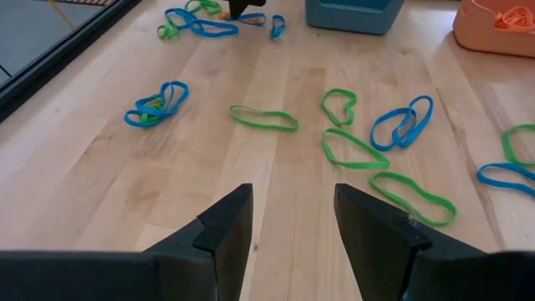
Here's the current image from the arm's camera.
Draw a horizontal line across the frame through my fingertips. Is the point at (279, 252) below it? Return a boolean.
True.

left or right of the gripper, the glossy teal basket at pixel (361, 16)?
Right.

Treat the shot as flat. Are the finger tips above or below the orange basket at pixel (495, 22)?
Below.

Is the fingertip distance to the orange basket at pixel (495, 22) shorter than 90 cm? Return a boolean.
True

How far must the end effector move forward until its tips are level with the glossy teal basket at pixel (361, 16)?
Around 14.0 in.

